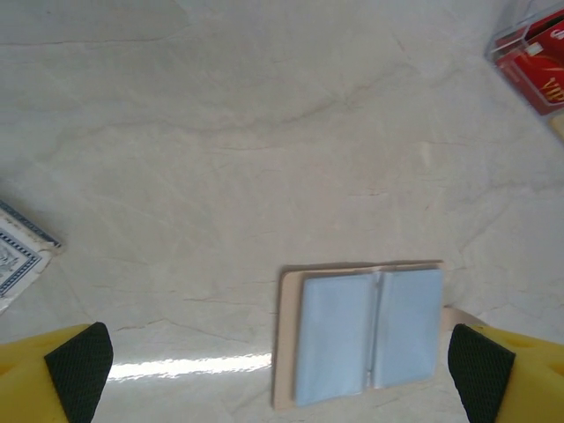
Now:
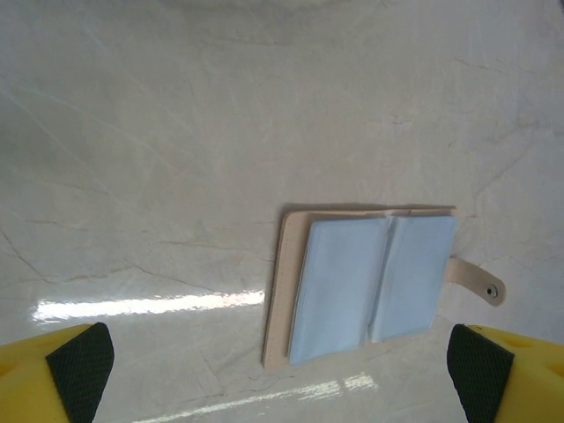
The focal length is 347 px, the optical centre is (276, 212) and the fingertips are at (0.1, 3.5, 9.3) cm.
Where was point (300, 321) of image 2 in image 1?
[302, 367]
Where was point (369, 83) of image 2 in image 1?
[345, 166]
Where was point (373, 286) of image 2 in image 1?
[368, 335]
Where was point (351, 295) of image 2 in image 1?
[347, 343]
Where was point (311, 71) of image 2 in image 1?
[296, 163]
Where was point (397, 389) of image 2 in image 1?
out of view
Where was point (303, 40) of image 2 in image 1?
[287, 142]
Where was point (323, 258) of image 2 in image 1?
[318, 310]
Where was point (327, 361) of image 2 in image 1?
[334, 406]
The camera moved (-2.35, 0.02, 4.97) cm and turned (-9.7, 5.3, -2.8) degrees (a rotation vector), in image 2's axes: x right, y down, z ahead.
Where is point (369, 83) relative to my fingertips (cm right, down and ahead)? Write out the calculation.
Same point in image 1: (345, 166)
Lens distortion: small
With the camera's turn undone = (345, 166) rotated by (9.7, -5.3, 2.8) degrees = (318, 108)
Parallax in x = 318 - 369 = -51 px
Pixels from centre = 318 - 276 = 42 px
Depth = (focal length · move right - pixels from centre · move ahead) / parallax = (347 · (-2.35) - 42 · 4.97) / (-51) = (-815.45 - 208.74) / (-51) = -1024.19 / (-51) = 20.1 cm
Right of the camera = (x - centre x) · depth / focal length = (369 - 276) · 20.1 / 347 = 5.4 cm
Down from the camera = (y - centre y) · depth / focal length = (83 - 212) · 20.1 / 347 = -7.5 cm
Offset = (right, down, depth) - fingertips = (5.4, -7.5, 20.1) - (0.1, 3.5, 9.3) = (5.3, -11.0, 10.8) cm
If I closed now, would that point be between the fingertips? no
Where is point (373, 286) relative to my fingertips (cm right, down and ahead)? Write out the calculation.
Same point in image 1: (368, 335)
Lens distortion: small
With the camera's turn undone = (368, 335) rotated by (9.7, -5.3, 2.8) degrees = (327, 274)
Parallax in x = 327 - 373 = -46 px
Pixels from centre = 327 - 276 = 51 px
Depth = (focal length · move right - pixels from centre · move ahead) / parallax = (347 · (-2.35) - 51 · 4.97) / (-46) = (-815.45 - 253.47) / (-46) = -1068.92 / (-46) = 23.2 cm
Right of the camera = (x - centre x) · depth / focal length = (373 - 276) · 23.2 / 347 = 6.5 cm
Down from the camera = (y - centre y) · depth / focal length = (286 - 212) · 23.2 / 347 = 4.9 cm
Offset = (right, down, depth) - fingertips = (6.5, 4.9, 23.2) - (0.1, 3.5, 9.3) = (6.4, 1.4, 13.9) cm
If I closed now, would that point be between the fingertips? no
